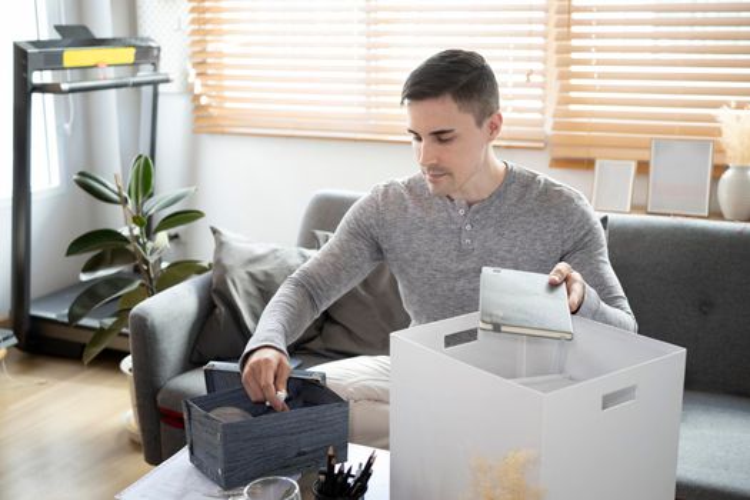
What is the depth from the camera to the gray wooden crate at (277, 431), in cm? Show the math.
Edge pixels: (187, 447), (349, 418)
Actual size across the view ≈ 21.8 cm
Size in pixels = √((349 - 187)² + (447 - 418)²) = 165 px
Focal length ≈ 880 px
Depth = focal length × actual size / size in pixels = 880 × 21.8 / 165 = 116.3 cm
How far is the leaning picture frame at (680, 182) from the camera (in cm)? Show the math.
Edge pixels: (680, 138), (680, 215)
Actual size across the view ≈ 22.8 cm
Size in pixels = 215 - 138 = 77 px
Depth = focal length × actual size / size in pixels = 880 × 22.8 / 77 = 260.6 cm
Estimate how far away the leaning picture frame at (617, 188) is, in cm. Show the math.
Edge pixels: (614, 159), (614, 212)
Actual size across the view ≈ 16.3 cm
Size in pixels = 212 - 159 = 53 px
Depth = focal length × actual size / size in pixels = 880 × 16.3 / 53 = 270.6 cm
